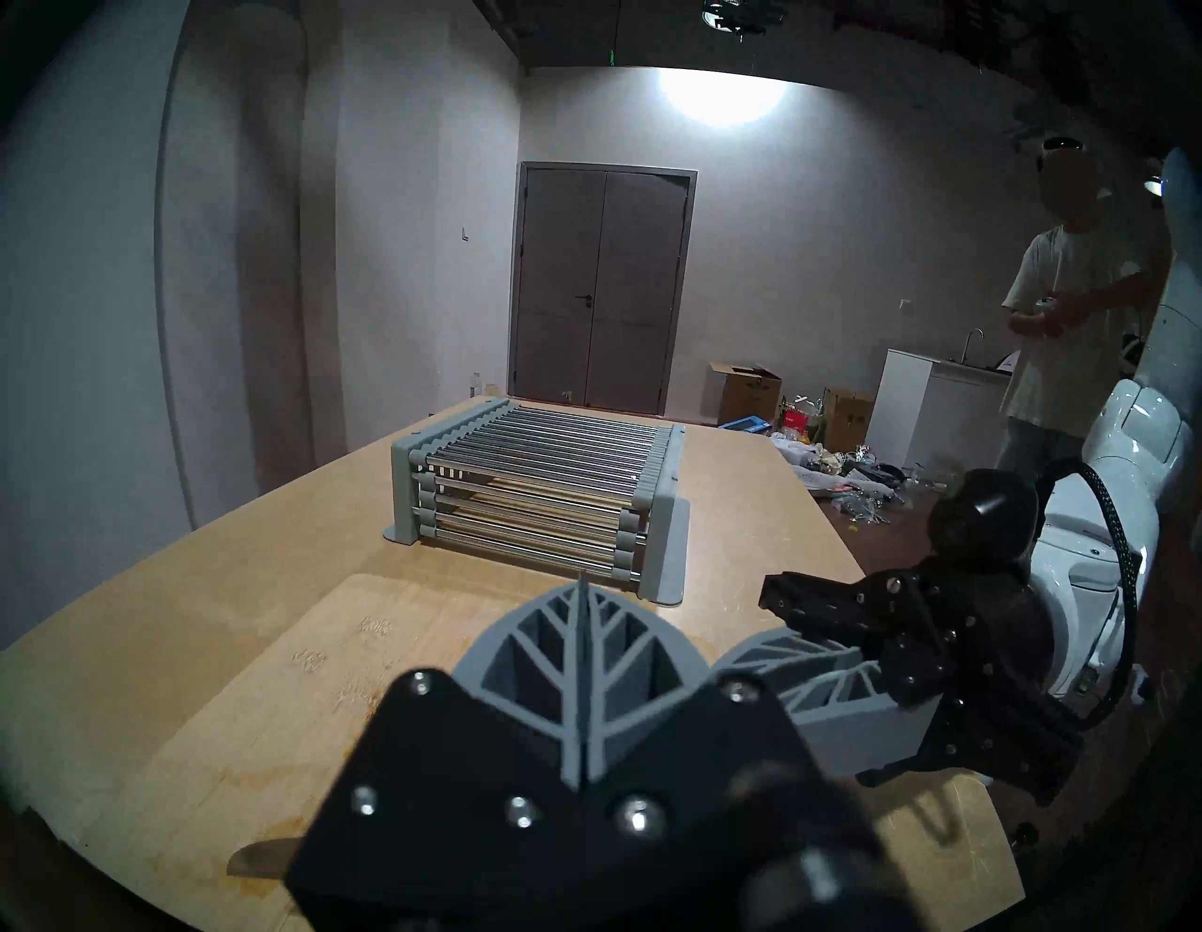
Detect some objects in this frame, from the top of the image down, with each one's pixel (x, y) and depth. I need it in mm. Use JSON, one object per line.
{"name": "gray double door", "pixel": [601, 260], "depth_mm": 4090}
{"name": "cardboard box", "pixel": [747, 391], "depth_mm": 3491}
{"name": "cardboard box", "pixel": [847, 414], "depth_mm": 3381}
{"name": "gray metal rod rack", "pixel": [664, 550], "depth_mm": 335}

